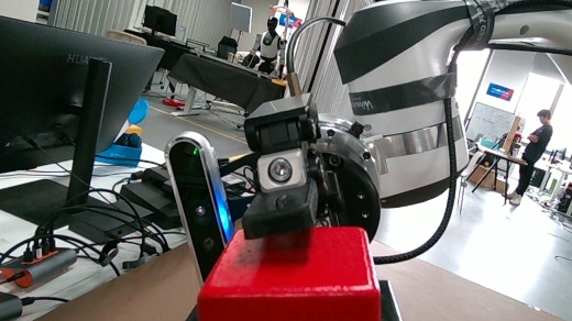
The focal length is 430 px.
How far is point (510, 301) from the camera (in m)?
1.219
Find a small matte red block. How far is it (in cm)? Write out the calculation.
Location: (290, 312)
Endpoints: (198, 314), (380, 314)
Size in pixels = 380 − 198 = 182 px
Physical size ≈ 4.9 cm
Depth = focal length × physical size / size in pixels = 430 × 4.9 / 182 = 11.6 cm
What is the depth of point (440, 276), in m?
1.235
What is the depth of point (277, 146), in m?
0.155
